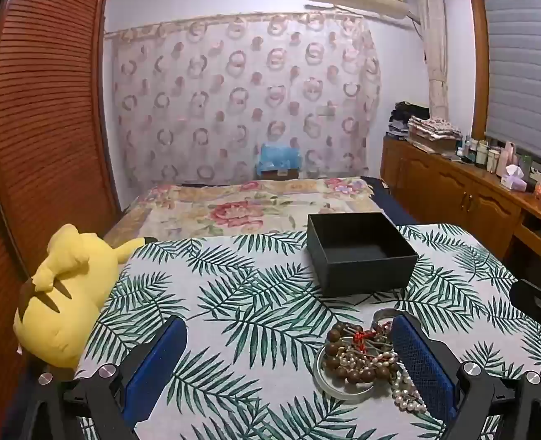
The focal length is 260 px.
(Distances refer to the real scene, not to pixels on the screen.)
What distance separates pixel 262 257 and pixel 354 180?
1293 millimetres

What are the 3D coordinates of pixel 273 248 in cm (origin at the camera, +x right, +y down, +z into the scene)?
(0.4, 4.7, 41.6)

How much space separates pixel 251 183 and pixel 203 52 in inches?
49.44

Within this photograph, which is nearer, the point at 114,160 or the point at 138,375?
the point at 138,375

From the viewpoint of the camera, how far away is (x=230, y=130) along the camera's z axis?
201.8cm

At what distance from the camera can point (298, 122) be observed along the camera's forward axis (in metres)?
2.049

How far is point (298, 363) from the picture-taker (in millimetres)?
228

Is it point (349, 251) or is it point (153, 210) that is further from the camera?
point (153, 210)

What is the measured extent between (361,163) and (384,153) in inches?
10.10

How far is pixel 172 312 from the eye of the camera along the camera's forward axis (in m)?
0.294

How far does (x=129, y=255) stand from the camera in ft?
2.198

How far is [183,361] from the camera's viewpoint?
0.756 feet

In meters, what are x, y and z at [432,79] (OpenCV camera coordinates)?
(1.315, -1.235, 1.585)

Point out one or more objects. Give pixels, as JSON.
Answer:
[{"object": "yellow plush toy", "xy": [65, 290]}, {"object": "pale ring bangle", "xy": [331, 385]}]

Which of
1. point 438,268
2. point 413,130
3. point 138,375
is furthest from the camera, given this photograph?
point 413,130

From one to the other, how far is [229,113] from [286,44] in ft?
2.480

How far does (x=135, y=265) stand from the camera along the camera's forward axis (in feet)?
1.243

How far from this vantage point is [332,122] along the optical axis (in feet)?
6.661
